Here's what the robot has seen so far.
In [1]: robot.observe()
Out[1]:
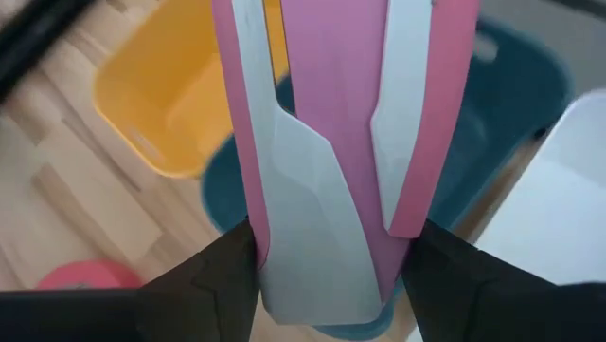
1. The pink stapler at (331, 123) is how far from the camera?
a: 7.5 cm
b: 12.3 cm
a
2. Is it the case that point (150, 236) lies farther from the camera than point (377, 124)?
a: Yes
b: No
a
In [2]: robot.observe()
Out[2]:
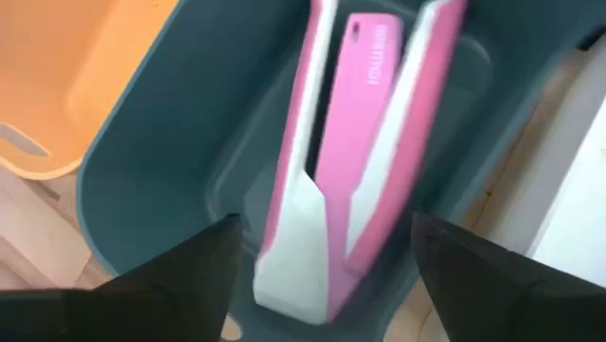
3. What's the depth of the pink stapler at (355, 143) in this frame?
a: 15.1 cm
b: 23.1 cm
a
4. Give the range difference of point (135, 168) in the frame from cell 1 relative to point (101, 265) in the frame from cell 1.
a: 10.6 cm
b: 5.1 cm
b
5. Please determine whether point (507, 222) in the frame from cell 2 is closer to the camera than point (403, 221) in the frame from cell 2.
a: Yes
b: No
a
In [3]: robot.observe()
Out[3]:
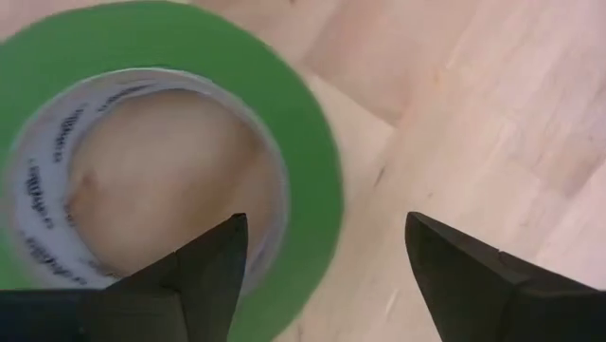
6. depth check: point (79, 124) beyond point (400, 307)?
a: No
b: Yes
a
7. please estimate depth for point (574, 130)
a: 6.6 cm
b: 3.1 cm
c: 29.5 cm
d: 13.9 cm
d
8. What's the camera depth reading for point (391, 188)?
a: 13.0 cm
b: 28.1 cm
a
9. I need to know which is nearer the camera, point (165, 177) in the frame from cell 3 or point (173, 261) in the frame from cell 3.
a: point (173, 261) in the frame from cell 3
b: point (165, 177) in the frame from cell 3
a
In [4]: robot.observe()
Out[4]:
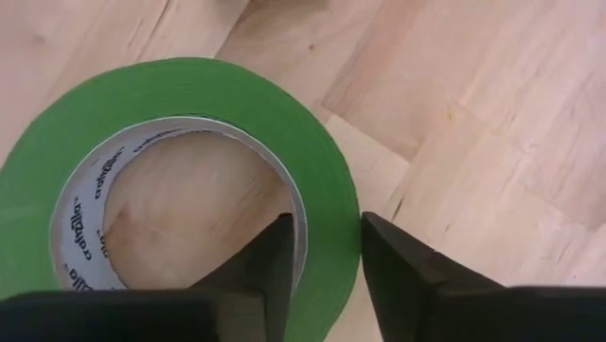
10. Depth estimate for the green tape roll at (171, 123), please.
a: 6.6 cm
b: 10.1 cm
b
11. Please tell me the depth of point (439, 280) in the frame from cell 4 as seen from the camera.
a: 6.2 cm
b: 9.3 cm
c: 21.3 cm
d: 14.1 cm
a
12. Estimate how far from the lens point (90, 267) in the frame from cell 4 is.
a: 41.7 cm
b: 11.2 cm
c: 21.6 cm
b
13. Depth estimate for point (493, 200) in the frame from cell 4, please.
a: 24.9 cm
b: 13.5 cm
b
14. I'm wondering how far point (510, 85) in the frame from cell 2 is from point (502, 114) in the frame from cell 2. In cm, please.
2.2 cm
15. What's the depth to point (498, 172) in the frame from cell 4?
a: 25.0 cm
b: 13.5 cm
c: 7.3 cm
b
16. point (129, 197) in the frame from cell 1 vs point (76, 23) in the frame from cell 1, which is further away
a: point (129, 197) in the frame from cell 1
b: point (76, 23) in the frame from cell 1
b
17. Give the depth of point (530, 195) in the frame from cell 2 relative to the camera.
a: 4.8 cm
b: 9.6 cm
b
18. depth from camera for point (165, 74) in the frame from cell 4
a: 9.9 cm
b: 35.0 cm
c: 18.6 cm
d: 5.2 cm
a
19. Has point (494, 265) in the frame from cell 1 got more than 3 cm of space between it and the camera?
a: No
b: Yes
b
